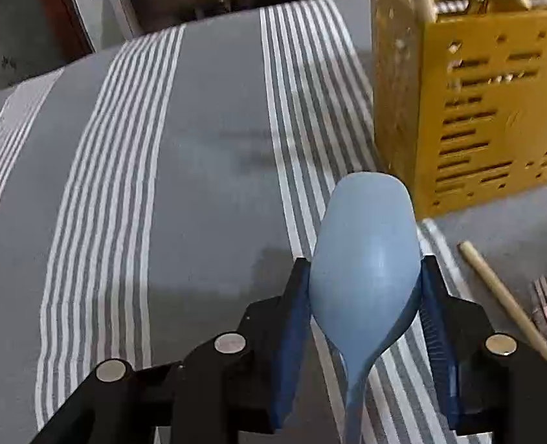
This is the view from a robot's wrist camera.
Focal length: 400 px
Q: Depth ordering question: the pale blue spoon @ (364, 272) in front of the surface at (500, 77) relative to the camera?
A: Yes
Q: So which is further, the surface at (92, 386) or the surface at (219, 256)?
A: The surface at (219, 256)
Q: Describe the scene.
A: A black two-fingered gripper is around a pale blue spoon-shaped utensil, above a grey surface with white stripes. A yellow container with slots in its side stands at the upper right. A thin wooden stick lies near it at the right edge.
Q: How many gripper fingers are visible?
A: Two fingers.
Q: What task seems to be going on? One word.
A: Grasping
